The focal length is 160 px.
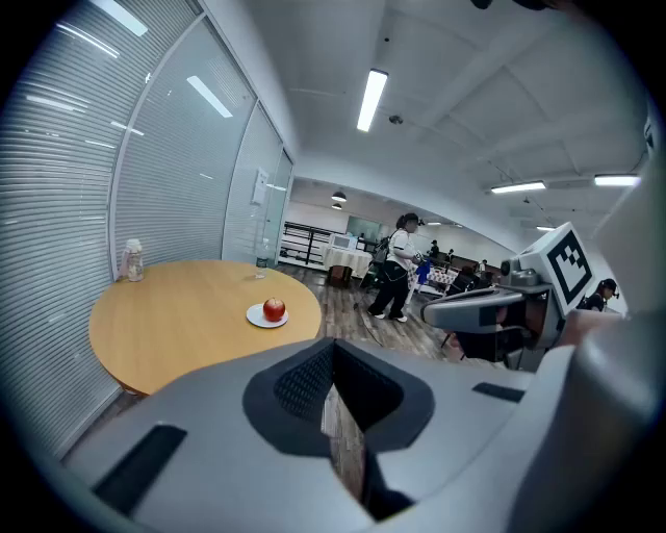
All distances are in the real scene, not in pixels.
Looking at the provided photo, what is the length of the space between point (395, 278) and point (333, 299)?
3.415 feet

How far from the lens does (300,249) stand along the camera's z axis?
4.156 m

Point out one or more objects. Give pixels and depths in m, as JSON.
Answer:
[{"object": "plate", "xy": [257, 316], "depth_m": 0.518}]

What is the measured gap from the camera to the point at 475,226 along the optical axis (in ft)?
11.634

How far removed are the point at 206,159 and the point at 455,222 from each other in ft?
16.518

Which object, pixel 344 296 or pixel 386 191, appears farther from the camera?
pixel 386 191

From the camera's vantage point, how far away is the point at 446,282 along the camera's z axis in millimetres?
2930

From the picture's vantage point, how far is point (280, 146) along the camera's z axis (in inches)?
84.44

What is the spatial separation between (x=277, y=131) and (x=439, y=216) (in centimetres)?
402.3

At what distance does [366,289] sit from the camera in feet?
10.476

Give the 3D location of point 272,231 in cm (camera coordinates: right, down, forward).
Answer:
(-120.5, -65.7, 294.1)

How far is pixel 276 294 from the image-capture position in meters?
0.747

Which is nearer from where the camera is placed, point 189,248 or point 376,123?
point 189,248

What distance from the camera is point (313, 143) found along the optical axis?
3.069m

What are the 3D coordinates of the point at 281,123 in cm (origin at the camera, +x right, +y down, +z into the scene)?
(-77.7, -212.8, 181.7)

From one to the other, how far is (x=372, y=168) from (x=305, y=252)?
2.601 m

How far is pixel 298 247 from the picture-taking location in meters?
4.145

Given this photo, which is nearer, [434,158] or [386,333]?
[386,333]
